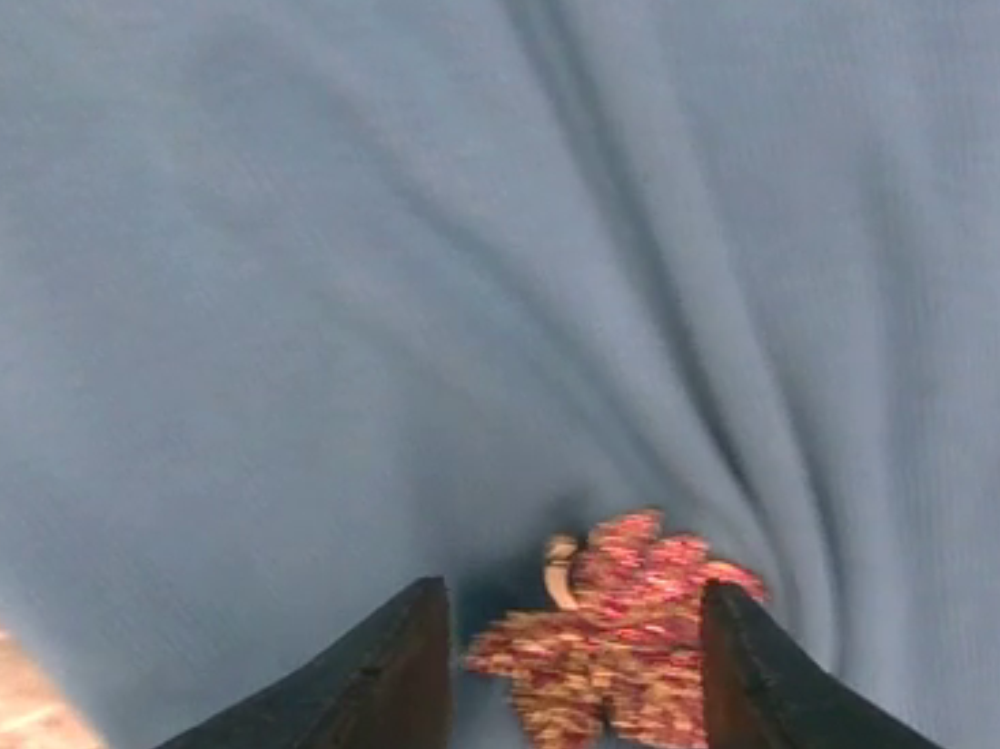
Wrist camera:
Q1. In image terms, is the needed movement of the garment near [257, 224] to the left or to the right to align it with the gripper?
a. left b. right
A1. b.

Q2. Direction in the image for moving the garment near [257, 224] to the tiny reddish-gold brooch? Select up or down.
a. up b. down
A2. b.

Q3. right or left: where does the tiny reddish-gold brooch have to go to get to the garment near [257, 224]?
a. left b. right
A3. a.

